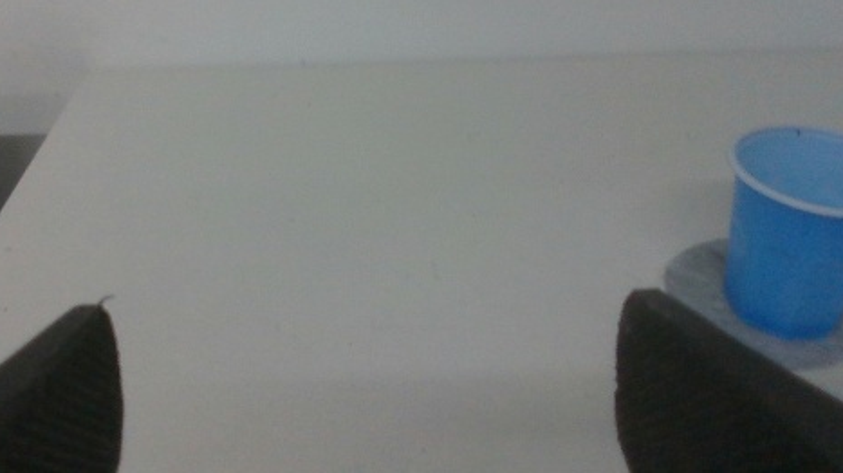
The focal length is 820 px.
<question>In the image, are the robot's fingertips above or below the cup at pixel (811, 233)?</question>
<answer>below</answer>
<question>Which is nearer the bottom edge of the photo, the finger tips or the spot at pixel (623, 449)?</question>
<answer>the spot at pixel (623, 449)</answer>
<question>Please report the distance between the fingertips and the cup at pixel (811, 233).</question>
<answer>26.9 centimetres</answer>
